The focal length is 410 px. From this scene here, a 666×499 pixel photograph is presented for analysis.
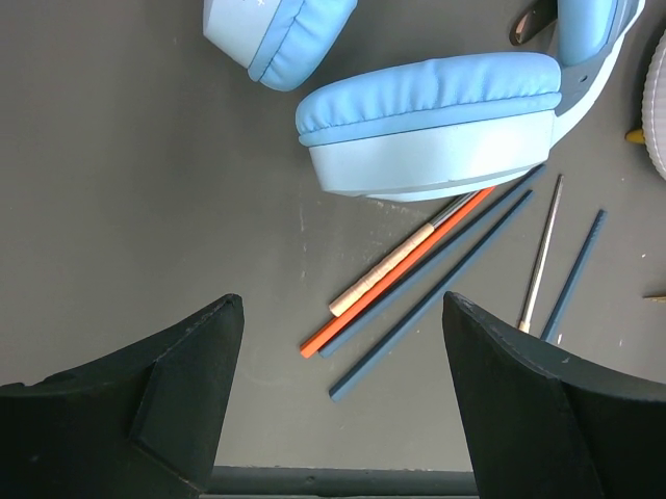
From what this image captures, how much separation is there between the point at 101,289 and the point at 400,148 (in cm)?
17.2

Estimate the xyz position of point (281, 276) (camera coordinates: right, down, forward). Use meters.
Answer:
(-0.033, 0.015, 0.237)

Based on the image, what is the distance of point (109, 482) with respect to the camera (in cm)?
7.0

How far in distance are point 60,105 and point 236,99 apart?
3.20 inches

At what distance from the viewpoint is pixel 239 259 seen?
0.229m

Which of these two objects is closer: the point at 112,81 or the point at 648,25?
the point at 112,81

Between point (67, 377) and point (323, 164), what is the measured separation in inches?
4.42

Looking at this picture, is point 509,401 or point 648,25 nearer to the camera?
point 509,401

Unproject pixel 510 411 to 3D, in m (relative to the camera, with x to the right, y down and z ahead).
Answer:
(0.038, 0.035, 0.089)

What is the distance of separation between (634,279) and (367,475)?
0.819 ft

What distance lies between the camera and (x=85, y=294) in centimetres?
21.3

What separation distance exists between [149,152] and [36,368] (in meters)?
0.132

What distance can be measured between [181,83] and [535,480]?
21.1cm

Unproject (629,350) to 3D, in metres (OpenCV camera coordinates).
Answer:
(0.236, 0.082, 0.326)

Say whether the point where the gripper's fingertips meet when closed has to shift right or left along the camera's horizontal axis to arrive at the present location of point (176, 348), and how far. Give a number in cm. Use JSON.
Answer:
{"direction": "left", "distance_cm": 3.8}

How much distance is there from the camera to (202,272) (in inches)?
8.86

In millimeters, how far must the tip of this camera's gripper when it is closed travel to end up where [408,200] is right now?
55

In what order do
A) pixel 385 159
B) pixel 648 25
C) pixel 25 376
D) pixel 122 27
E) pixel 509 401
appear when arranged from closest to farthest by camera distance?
pixel 509 401 → pixel 385 159 → pixel 122 27 → pixel 25 376 → pixel 648 25

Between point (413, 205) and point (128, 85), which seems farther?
point (413, 205)

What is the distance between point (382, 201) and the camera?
0.241 m

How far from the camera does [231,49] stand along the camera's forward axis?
14.5cm

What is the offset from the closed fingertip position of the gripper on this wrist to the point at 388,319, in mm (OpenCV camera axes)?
(31, 26, 113)

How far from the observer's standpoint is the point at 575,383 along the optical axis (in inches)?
2.74

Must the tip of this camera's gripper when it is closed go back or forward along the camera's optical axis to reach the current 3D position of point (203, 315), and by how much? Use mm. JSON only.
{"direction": "back", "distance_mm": 29}

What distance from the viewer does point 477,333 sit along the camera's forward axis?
11.1 cm

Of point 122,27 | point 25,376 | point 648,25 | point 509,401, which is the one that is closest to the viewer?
point 509,401

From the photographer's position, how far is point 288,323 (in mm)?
245
